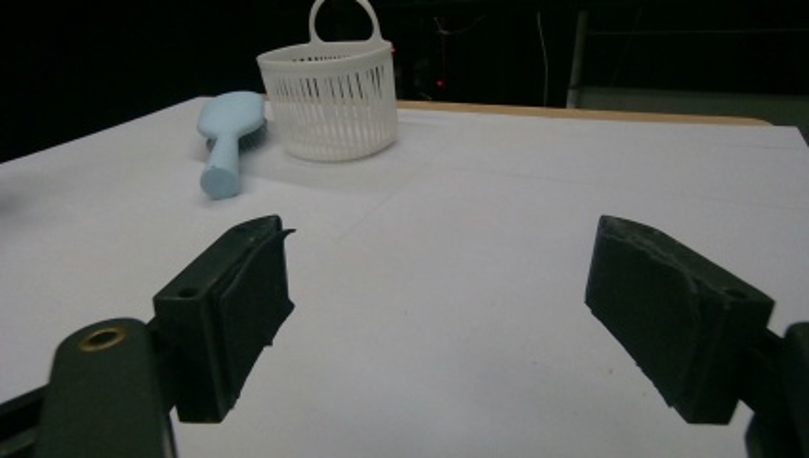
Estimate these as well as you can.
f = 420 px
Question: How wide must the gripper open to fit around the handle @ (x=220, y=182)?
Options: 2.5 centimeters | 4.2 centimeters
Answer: 2.5 centimeters

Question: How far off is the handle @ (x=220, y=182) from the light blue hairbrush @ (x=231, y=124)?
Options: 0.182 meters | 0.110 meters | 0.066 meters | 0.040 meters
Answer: 0.110 meters

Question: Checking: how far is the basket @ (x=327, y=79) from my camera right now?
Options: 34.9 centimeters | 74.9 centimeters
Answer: 34.9 centimeters

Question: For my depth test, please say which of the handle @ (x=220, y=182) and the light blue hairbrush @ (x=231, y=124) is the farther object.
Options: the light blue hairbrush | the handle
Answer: the light blue hairbrush

